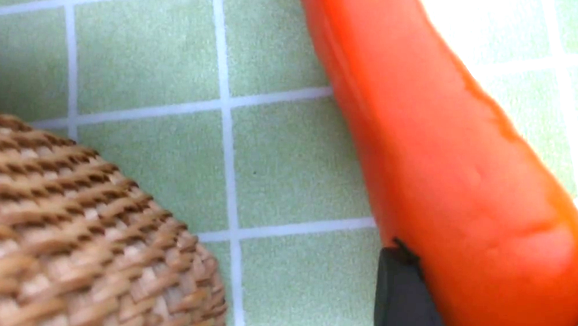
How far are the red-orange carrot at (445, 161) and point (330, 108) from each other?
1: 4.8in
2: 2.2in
2
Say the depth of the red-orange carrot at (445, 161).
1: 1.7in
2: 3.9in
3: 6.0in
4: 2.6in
2
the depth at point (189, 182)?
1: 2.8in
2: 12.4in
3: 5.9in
3
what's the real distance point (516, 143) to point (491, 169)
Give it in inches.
0.3in
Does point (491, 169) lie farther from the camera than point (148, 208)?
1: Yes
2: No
2
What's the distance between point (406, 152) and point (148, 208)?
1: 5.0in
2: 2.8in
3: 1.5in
2
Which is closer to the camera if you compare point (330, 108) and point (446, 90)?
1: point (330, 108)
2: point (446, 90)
2
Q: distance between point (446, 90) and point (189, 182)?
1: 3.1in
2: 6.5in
1
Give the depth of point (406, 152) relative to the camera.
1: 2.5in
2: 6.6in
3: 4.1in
3
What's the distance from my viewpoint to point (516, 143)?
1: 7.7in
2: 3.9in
2
